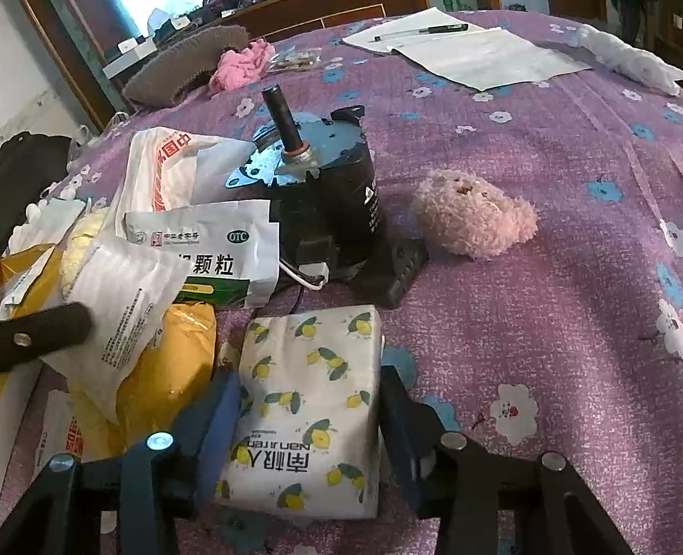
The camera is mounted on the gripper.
For this photo, is pixel (416, 236) or pixel (235, 509) closer to the camera? Answer: pixel (235, 509)
For this photo, is pixel (312, 236) or pixel (30, 130) closer to the camera? Answer: pixel (312, 236)
For this photo, is pixel (514, 356) or pixel (573, 169) closer to the camera? Answer: pixel (514, 356)
Distance of pixel (411, 552) from the lens? Use inches. Leave out the unit. Answer: 3.2
In the actual world, pixel (30, 130) is how far from pixel (514, 356)? Use inches. Leave out the unit. Answer: 73.2
what is distance between pixel (573, 169) and pixel (411, 552)
Use inches. Leave out the unit. Answer: 8.1
What is the Euclidean distance between pixel (312, 236) and pixel (235, 509)? Use inches. Leave out the unit. Answer: 4.5
